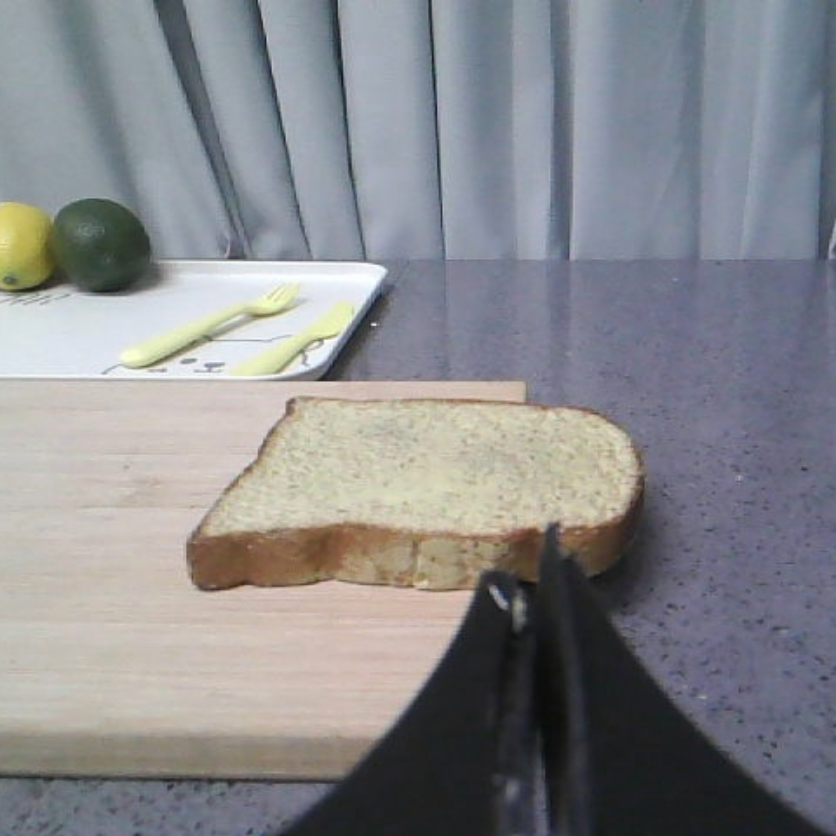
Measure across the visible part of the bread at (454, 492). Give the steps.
Physical size ≈ 14.1 cm
Edges: (223, 492), (641, 492)
Size in pixels = 641 - 223 = 418 px
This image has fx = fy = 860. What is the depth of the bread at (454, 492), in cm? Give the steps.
Depth = focal length × physical size / size in pixels = 860 × 14.1 / 418 = 29.0 cm
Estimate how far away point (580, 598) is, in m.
0.101
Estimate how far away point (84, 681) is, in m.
0.229
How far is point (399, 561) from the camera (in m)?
0.266
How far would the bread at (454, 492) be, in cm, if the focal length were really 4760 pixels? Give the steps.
Depth = focal length × physical size / size in pixels = 4760 × 14.1 / 418 = 160.6 cm
